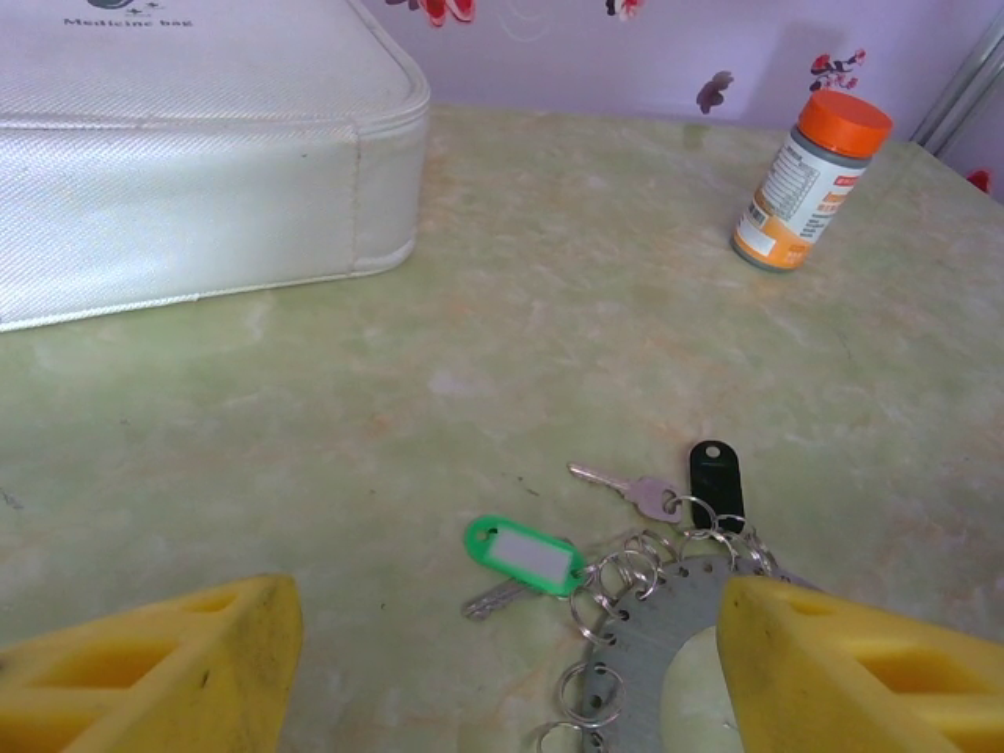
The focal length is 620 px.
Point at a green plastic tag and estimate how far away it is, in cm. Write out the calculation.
Position in the image: (526, 559)
Opposite edges: (464, 532), (580, 577)
Size in pixels = sqrt((580 - 464)^2 + (577 - 532)^2) = 124 px
True size ≈ 4.9 cm
Distance from the camera = focal length * true size / size in pixels = 620 * 4.9 / 124 = 24.5 cm
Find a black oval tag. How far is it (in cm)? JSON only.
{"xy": [714, 469], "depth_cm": 28.8}
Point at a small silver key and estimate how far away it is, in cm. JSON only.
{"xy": [625, 487], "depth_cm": 27.6}
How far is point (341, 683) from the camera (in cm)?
19.9
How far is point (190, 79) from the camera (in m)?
0.262
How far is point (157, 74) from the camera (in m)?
0.258
